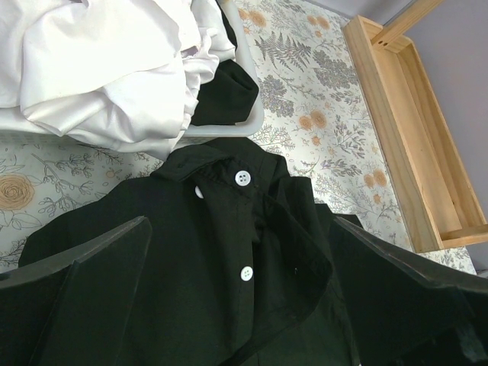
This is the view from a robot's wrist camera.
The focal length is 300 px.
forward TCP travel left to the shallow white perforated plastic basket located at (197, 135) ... 150 mm
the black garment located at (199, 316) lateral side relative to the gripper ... Left
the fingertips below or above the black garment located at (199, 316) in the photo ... Above
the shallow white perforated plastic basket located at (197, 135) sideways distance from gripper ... Left: 44 mm
